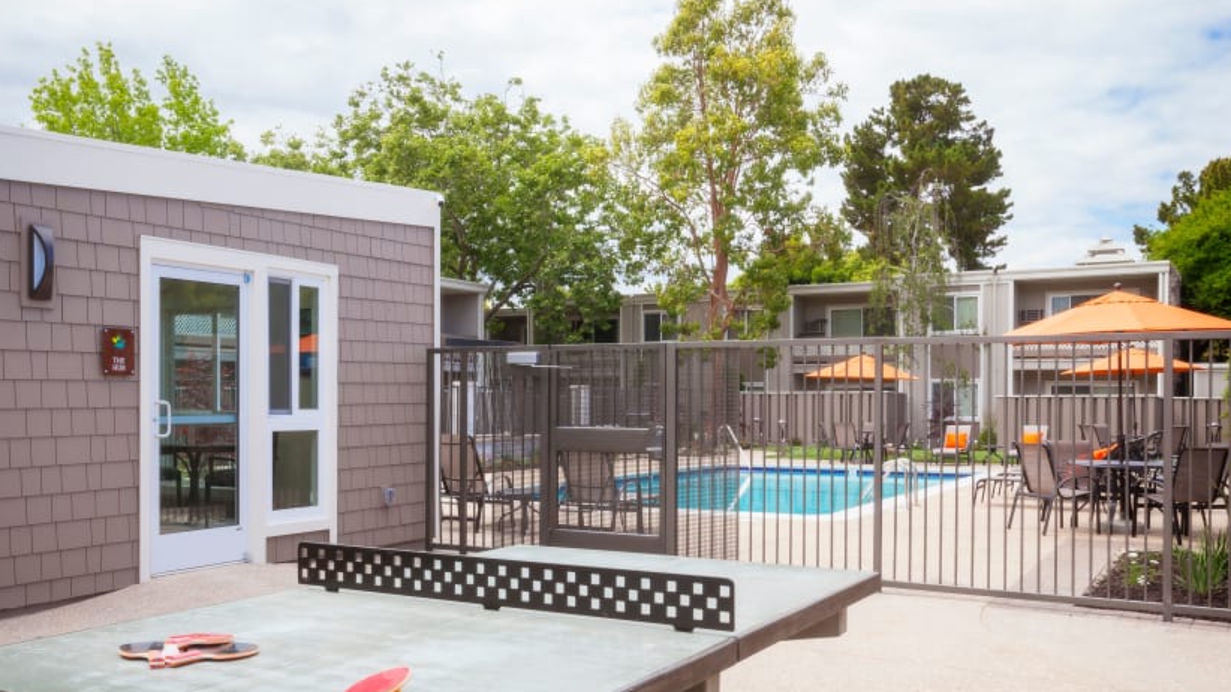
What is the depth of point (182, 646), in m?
2.525
